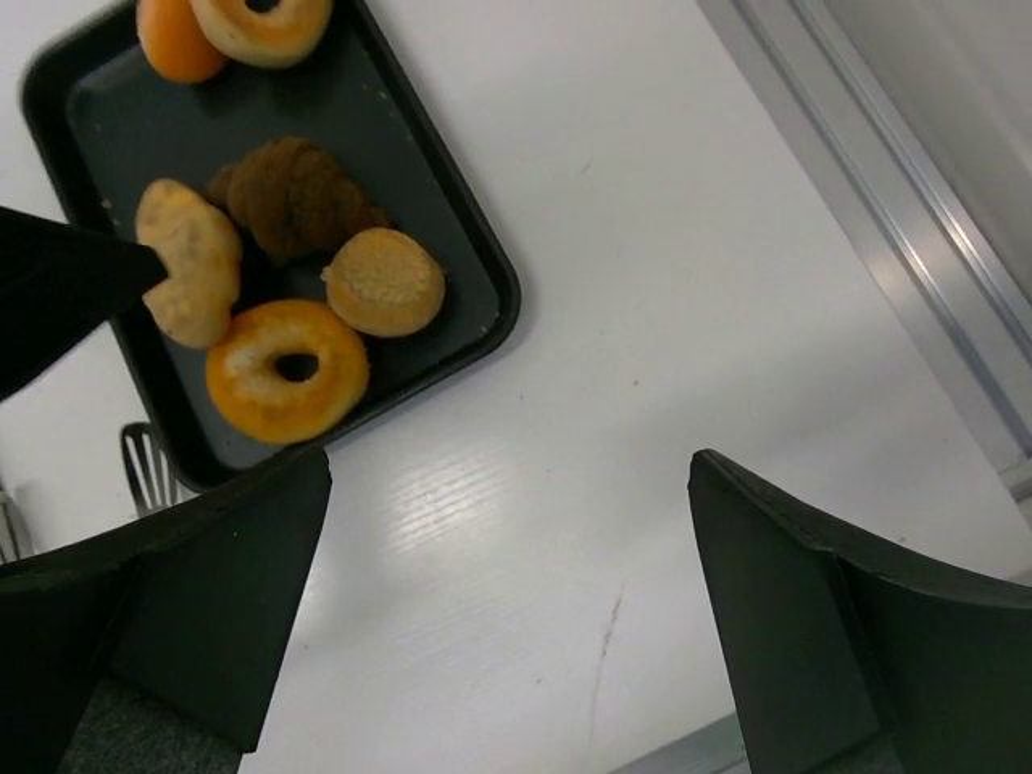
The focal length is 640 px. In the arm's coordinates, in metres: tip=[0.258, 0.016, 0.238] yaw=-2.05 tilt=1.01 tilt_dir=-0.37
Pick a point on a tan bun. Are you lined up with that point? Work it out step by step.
Tan bun: at (274, 39)
Where the gripper would land if it went straight down: (587, 466)
Offset right in the picture ≈ -0.187 m
Offset up in the picture ≈ 0.261 m
Picture right, in the arm's axes = (cos(yaw), sin(yaw)) = (cos(-2.05), sin(-2.05)) = (-0.461, -0.887)
Picture up, in the arm's axes = (-sin(yaw), cos(yaw)) = (0.887, -0.461)
Move = offset right × picture right + offset up × picture up = -0.187 × (-0.461, -0.887) + 0.261 × (0.887, -0.461) = (0.318, 0.046) m
New position = tip + move = (0.258, 0.016) + (0.318, 0.046) = (0.576, 0.062) m
Distance to move = √(0.318² + 0.046²) = 0.321 m
Lined up (within 0.02 m)? 0.321 ≥ 0.02, so no
